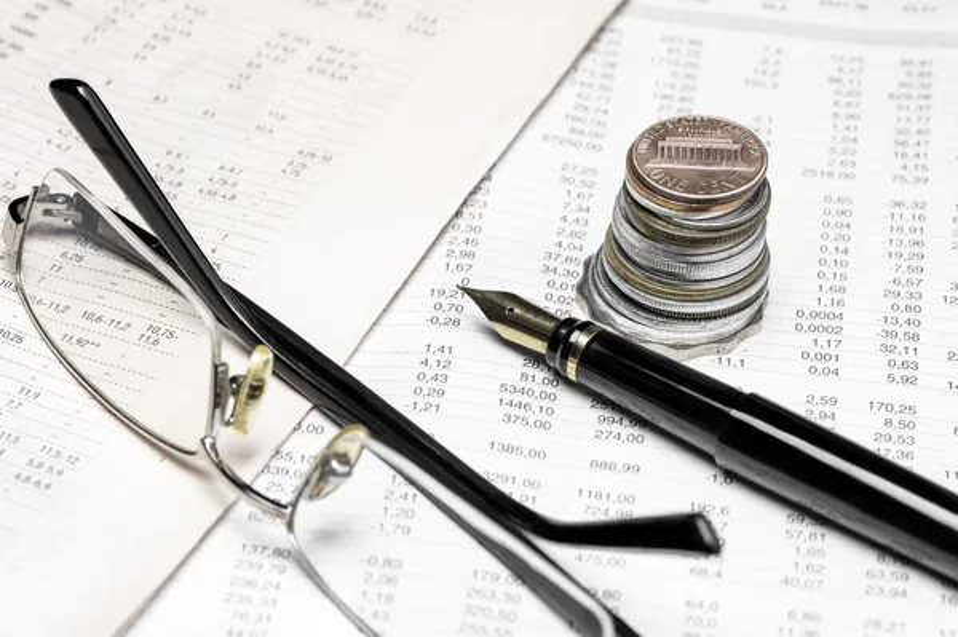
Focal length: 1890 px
| length estimate for the silver coin at x=669, y=328 | 1.0 inches |
| point-to-point distance the eyeglass lens at x=115, y=315–the silver coin at x=669, y=328 | 3.1 inches |
